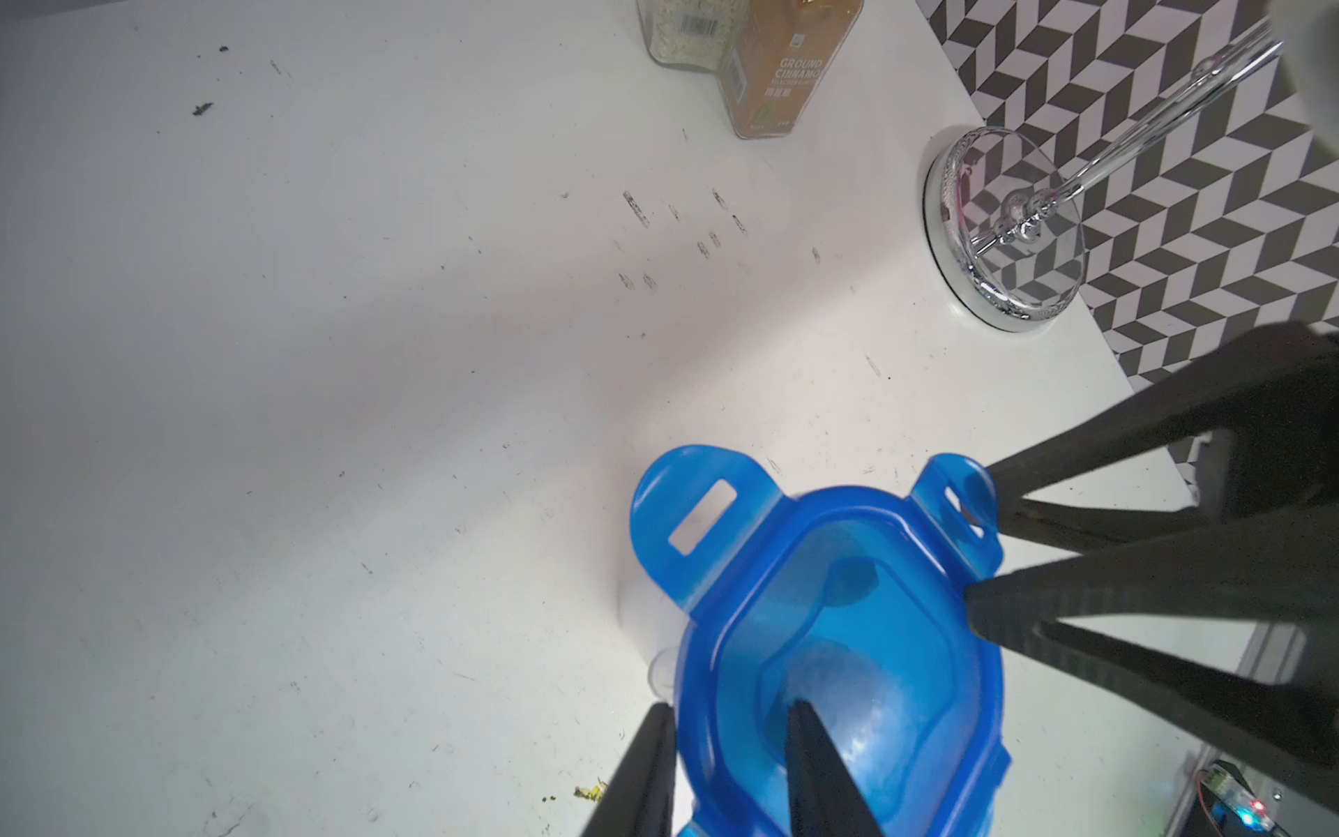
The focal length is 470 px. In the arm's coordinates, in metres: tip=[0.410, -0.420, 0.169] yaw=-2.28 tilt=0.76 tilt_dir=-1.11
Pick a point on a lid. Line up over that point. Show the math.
Lid: at (820, 585)
Where the gripper would land: (712, 714)
Gap right in the image ≈ 0.029 m
Gap up in the image ≈ 0.023 m
Image right, in the arm's axes = (cos(yaw), sin(yaw)) = (cos(-2.28), sin(-2.28)) = (-0.651, -0.759)
Image up, in the arm's axes = (-sin(yaw), cos(yaw)) = (0.759, -0.651)
Move = gap right × image right + gap up × image up = 0.029 × (-0.651, -0.759) + 0.023 × (0.759, -0.651) = (-0.001, -0.037) m
Target = tip + move = (0.410, -0.420) + (-0.001, -0.037) = (0.409, -0.457) m
Distance to move = √((-0.001)² + (-0.037)²) = 0.037 m
Lined up before moving (within 0.02 m)? 0.037 ≥ 0.02, so no
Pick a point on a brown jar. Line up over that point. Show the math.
Brown jar: at (792, 33)
Where the gripper would land: (712, 714)
Gap right in the image ≈ 0.068 m
Gap up in the image ≈ 0.273 m
Image right, in the arm's axes = (cos(yaw), sin(yaw)) = (cos(-2.28), sin(-2.28)) = (-0.651, -0.759)
Image up, in the arm's axes = (-sin(yaw), cos(yaw)) = (0.759, -0.651)
Move = gap right × image right + gap up × image up = 0.068 × (-0.651, -0.759) + 0.273 × (0.759, -0.651) = (0.163, -0.229) m
Target = tip + move = (0.410, -0.420) + (0.163, -0.229) = (0.573, -0.649) m
Distance to move = √(0.163² + (-0.229)²) = 0.281 m
Lined up before moving (within 0.02 m)? 0.281 ≥ 0.02, so no
